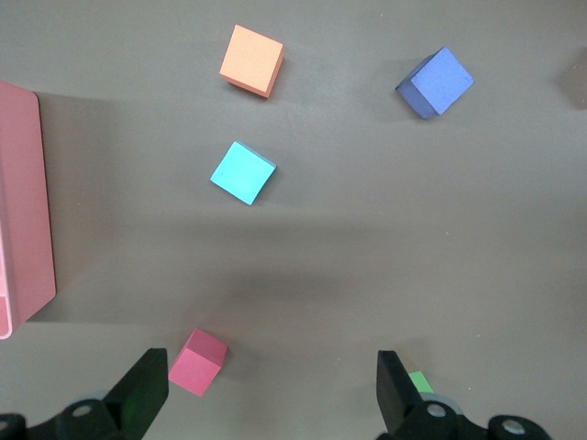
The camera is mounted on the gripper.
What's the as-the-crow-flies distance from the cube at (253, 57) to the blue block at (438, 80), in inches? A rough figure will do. Roughly 9 in
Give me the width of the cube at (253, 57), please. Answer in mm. Roughly 64 mm
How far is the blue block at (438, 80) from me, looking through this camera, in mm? Roughly 436 mm
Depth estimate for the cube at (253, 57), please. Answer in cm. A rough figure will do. Roughly 42 cm
